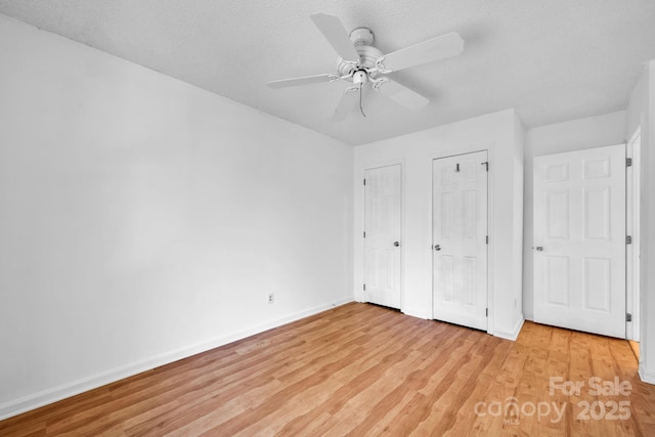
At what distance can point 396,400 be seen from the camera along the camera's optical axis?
1.93 metres

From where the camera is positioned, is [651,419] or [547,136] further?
[547,136]

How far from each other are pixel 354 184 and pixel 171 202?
2.77 m

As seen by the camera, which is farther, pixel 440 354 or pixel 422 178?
pixel 422 178

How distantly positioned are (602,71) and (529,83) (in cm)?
49

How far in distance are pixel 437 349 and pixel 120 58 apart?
3815 mm

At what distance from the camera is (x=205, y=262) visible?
2.67m

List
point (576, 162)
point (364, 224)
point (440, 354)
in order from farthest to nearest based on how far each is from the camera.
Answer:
point (364, 224) → point (576, 162) → point (440, 354)

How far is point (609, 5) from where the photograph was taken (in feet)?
5.16

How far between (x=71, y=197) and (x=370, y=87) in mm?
2522

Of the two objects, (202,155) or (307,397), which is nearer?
(307,397)

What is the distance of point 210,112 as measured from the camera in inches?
107

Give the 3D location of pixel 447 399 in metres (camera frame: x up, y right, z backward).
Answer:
(-1.29, 0.85, -1.94)

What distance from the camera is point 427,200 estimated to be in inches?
142

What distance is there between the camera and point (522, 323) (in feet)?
11.0

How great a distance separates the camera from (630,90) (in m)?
2.57

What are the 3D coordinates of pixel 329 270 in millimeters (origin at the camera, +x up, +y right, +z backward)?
(-767, 23, -4008)

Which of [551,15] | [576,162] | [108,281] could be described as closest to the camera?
[551,15]

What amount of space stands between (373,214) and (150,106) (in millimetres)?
3060

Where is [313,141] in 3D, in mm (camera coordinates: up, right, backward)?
(1071, -193, -3805)

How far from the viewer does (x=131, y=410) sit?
1.81 meters

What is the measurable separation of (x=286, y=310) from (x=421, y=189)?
237 centimetres

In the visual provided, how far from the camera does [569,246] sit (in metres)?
3.20
